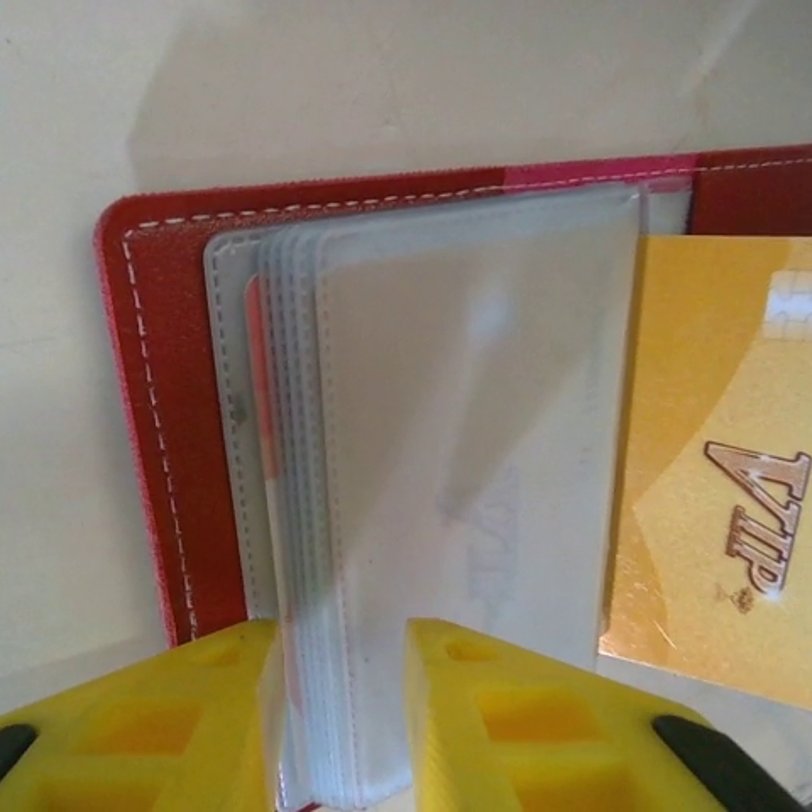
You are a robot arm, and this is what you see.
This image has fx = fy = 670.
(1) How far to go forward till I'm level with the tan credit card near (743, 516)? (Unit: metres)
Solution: Approx. 0.02 metres
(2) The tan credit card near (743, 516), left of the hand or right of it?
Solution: Right
